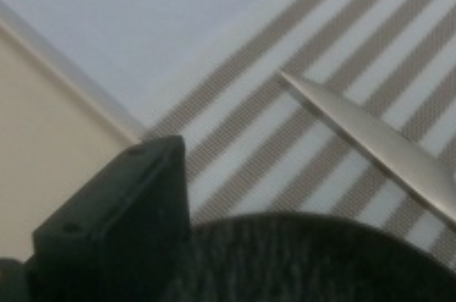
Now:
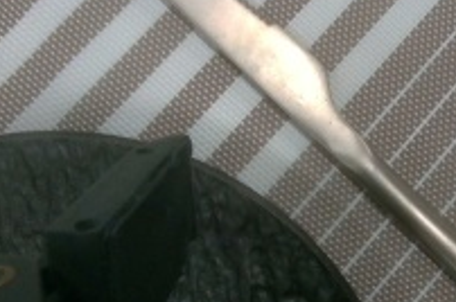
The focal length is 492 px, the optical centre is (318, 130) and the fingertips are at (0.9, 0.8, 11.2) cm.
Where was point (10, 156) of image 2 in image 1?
[245, 230]
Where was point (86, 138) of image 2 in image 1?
[296, 215]
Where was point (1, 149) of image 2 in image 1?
[240, 225]
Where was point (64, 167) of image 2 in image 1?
[284, 237]
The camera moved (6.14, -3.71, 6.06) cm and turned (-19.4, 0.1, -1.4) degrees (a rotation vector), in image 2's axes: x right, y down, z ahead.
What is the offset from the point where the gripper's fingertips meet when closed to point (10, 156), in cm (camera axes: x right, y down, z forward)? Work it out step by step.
Match in image 1: (245, 230)
Lens distortion: small
With the camera's turn undone = (245, 230) rotated by (19.4, -0.1, 1.4) degrees = (244, 60)
Shift in x = 244 - 10 = 234 px
Pixels from centre = 244 - 318 = -74 px
Depth = (focal length × move right - pixels from centre × move ahead) / shift = (492 × 6.14 - (-74) × 6.06) / 234 = (3020.88 - (-448.44)) / 234 = 3469.32 / 234 = 14.8 cm
Right of the camera = (x - centre x) × depth / focal length = (10 - 318) × 14.8 / 492 = -9.3 cm
Down from the camera = (y - centre y) × depth / focal length = (156 - 130) × 14.8 / 492 = 0.8 cm
Offset = (right, down, depth) - fingertips = (-9.3, 0.8, 14.8) - (0.9, 0.8, 11.2) = (-10.2, 0.0, 3.6) cm
Between the fingers? no
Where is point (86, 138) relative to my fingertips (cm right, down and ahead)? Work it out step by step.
Match in image 1: (296, 215)
Lens distortion: small
With the camera's turn undone = (296, 215) rotated by (19.4, -0.1, 1.4) degrees = (295, 46)
Shift in x = 295 - 86 = 209 px
Pixels from centre = 295 - 318 = -23 px
Depth = (focal length × move right - pixels from centre × move ahead) / shift = (492 × 6.14 - (-23) × 6.06) / 209 = (3020.88 - (-139.38)) / 209 = 3160.26 / 209 = 15.1 cm
Right of the camera = (x - centre x) × depth / focal length = (86 - 318) × 15.1 / 492 = -7.1 cm
Down from the camera = (y - centre y) × depth / focal length = (138 - 130) × 15.1 / 492 = 0.2 cm
Offset = (right, down, depth) - fingertips = (-7.1, 0.2, 15.1) - (0.9, 0.8, 11.2) = (-8.0, -0.6, 3.9) cm
Between the fingers? no
